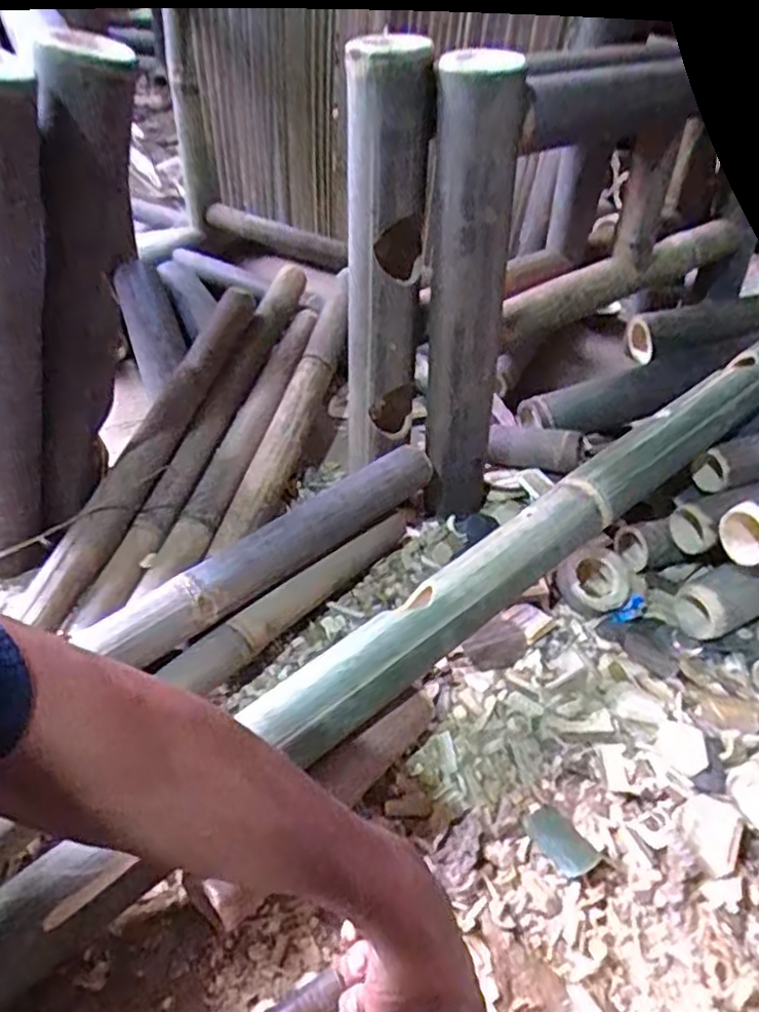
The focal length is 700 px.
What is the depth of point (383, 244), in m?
0.668
